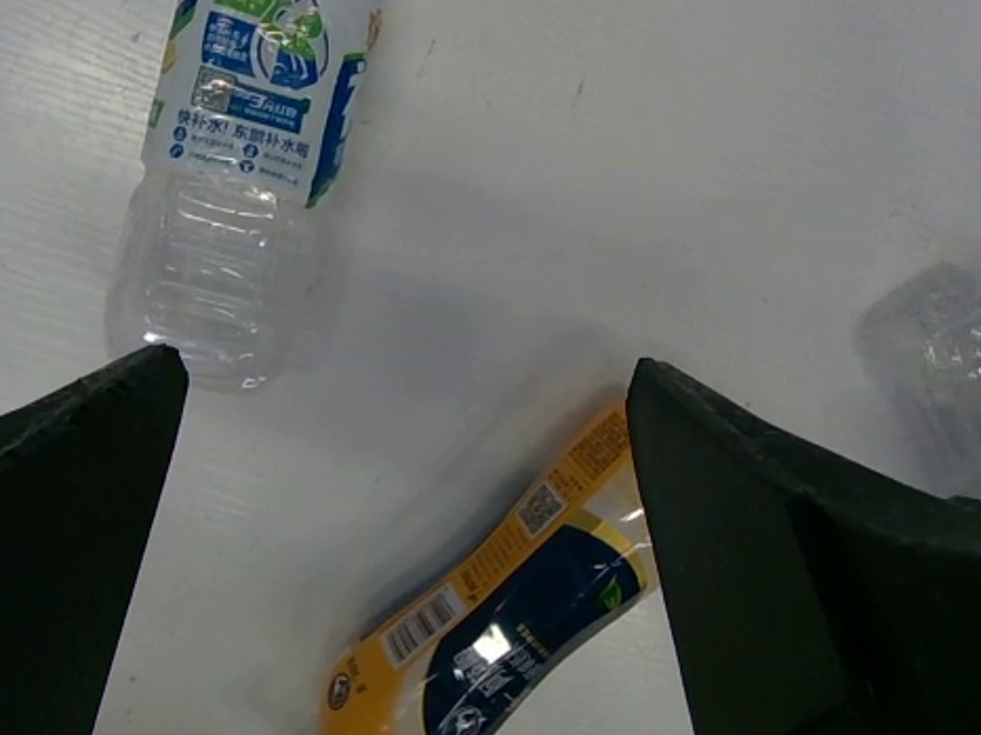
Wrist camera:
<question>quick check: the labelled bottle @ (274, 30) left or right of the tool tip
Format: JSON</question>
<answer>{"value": "left"}</answer>
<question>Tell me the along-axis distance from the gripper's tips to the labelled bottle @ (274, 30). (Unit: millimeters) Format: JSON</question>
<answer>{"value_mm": 136}</answer>
